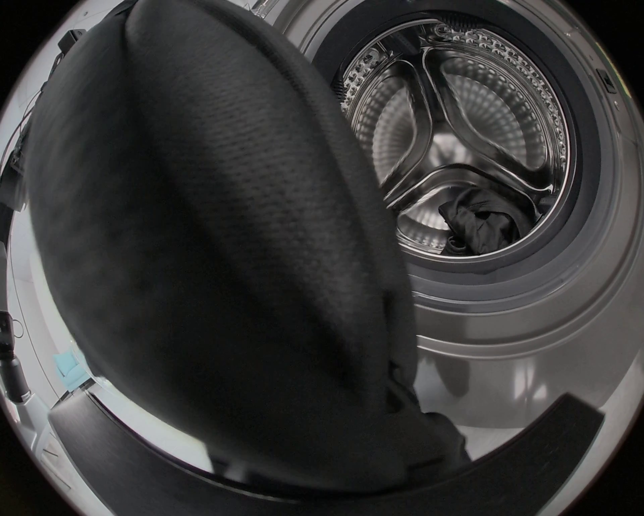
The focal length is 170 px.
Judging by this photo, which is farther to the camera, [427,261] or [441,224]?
[441,224]

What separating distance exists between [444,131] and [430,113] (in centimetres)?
5.0

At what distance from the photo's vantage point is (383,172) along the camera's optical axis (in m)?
0.407

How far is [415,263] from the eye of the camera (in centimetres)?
20.3

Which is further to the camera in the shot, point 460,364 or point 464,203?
point 464,203

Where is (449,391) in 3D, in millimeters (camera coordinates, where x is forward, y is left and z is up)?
(176, -183, -192)

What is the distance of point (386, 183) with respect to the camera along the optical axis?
1.361ft

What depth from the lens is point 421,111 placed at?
0.271 metres

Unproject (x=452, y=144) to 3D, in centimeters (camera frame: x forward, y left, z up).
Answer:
(26.5, -26.7, 23.2)

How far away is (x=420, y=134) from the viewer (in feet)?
0.969

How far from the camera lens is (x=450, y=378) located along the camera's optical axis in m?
0.167

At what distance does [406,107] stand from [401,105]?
0.58 inches

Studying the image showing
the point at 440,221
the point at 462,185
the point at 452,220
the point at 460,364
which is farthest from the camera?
the point at 440,221

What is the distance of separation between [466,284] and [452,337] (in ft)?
0.215

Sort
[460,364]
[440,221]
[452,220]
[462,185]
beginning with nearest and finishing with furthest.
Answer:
[460,364]
[452,220]
[462,185]
[440,221]

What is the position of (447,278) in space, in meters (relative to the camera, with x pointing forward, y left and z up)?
(0.157, -0.131, -0.022)

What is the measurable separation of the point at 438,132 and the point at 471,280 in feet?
1.069

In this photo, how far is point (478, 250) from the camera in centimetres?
16.7

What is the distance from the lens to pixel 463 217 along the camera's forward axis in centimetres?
18.5

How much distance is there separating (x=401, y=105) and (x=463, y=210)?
0.301m

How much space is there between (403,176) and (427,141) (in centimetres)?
10.1

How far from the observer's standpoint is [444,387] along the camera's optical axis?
0.180 m

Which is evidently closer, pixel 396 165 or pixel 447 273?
pixel 447 273
